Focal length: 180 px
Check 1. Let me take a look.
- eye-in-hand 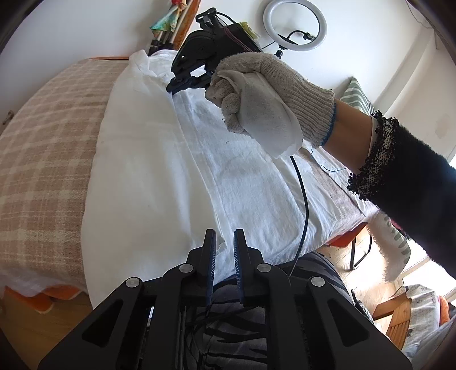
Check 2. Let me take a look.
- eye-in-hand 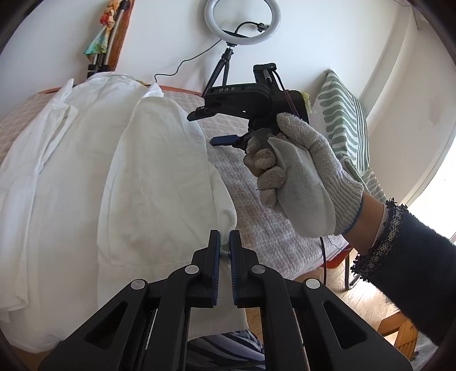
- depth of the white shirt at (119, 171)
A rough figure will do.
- The distance between the lens and the white shirt at (119, 171) is 0.17 meters.
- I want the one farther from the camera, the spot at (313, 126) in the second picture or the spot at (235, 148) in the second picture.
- Looking at the spot at (313, 126) in the second picture and the spot at (235, 148) in the second picture, the one further back is the spot at (313, 126) in the second picture.
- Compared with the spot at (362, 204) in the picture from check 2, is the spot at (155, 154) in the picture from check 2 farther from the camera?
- yep
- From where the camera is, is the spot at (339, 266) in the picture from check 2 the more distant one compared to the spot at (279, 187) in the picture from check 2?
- yep
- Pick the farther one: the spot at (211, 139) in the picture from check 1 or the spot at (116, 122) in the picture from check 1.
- Checking the spot at (211, 139) in the picture from check 1 against the spot at (116, 122) in the picture from check 1, the farther from the camera turns out to be the spot at (211, 139) in the picture from check 1.
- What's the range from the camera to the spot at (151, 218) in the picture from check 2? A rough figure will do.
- In camera coordinates, the spot at (151, 218) in the picture from check 2 has a depth of 0.16 meters.
